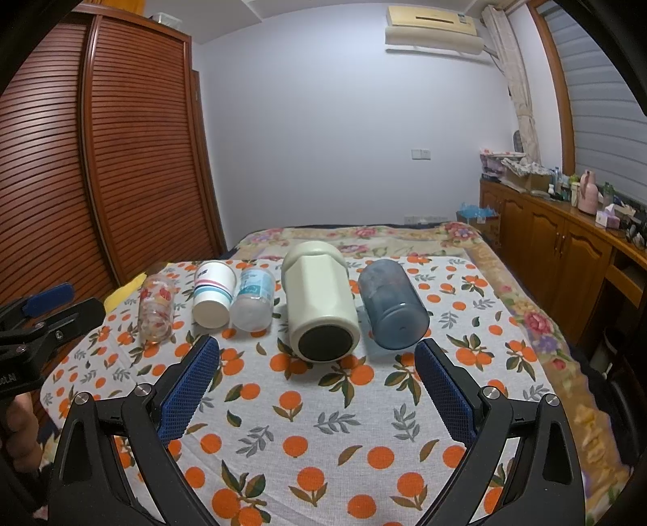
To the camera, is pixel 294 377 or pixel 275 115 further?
pixel 275 115

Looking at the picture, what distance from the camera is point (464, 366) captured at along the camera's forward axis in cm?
21.5

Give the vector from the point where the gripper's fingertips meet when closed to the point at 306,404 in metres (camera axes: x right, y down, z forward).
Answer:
(-0.011, 0.090, 0.079)

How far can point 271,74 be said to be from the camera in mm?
1720

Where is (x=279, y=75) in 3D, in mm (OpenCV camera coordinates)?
(-337, -1721, 1719)

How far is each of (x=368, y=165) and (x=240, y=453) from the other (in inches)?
86.06

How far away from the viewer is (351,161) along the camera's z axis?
6.609 feet

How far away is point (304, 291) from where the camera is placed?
0.252 meters

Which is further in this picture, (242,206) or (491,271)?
(242,206)

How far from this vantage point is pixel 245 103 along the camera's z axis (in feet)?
6.153

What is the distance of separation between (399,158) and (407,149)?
10.7 centimetres

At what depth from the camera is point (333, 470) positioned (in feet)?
0.474

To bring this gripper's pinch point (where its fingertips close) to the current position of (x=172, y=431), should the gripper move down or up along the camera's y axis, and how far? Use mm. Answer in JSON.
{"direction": "down", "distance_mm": 17}

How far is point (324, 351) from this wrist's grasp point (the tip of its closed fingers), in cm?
11.8

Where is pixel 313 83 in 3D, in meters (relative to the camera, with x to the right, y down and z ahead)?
(-0.032, -1.603, 1.727)

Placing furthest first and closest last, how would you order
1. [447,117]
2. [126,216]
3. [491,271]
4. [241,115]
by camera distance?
1. [241,115]
2. [447,117]
3. [491,271]
4. [126,216]

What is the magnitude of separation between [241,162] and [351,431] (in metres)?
2.407

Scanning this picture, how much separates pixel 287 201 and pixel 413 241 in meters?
1.394

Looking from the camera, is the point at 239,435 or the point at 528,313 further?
the point at 528,313

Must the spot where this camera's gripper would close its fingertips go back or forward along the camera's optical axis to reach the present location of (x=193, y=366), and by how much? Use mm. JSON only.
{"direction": "back", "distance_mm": 46}

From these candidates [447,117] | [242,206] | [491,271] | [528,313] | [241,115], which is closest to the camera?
[528,313]

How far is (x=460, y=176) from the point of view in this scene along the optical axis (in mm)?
1882

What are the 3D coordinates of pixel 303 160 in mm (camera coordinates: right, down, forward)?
(-127, -959, 2074)

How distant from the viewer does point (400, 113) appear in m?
1.744

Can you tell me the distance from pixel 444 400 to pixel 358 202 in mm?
2220

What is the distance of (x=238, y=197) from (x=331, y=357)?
7.748 feet

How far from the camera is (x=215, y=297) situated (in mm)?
303
